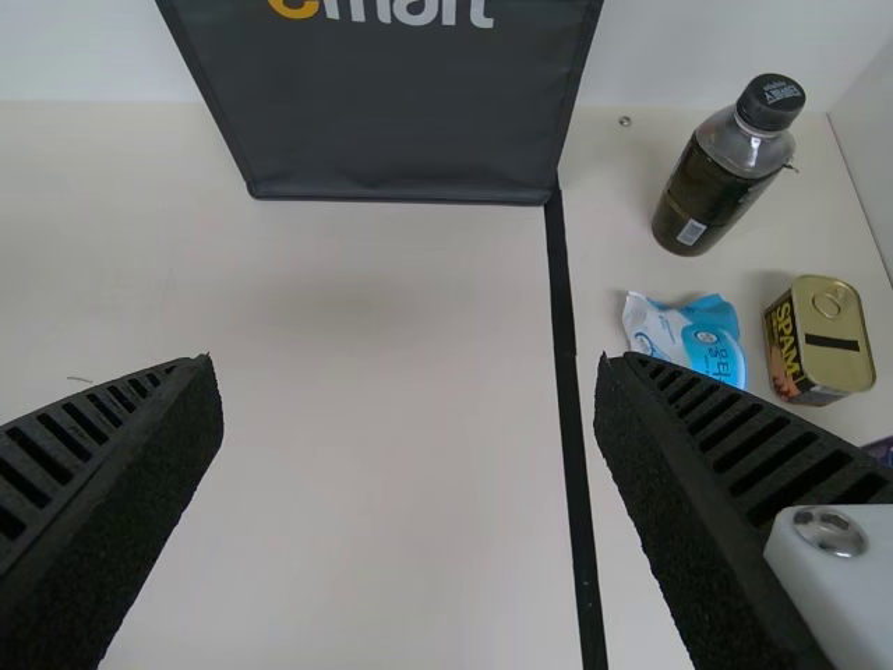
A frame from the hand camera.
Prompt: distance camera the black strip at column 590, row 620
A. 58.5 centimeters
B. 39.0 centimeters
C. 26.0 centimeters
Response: B

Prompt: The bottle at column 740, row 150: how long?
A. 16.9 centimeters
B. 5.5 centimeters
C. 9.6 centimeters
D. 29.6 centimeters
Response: A

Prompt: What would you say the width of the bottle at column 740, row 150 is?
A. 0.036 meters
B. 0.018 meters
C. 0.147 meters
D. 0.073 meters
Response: D

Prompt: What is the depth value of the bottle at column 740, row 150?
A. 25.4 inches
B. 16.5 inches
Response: B

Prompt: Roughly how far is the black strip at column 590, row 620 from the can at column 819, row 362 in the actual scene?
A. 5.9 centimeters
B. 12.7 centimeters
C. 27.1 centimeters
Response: C

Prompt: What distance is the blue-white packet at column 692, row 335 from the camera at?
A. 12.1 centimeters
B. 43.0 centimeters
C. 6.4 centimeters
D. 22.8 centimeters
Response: B

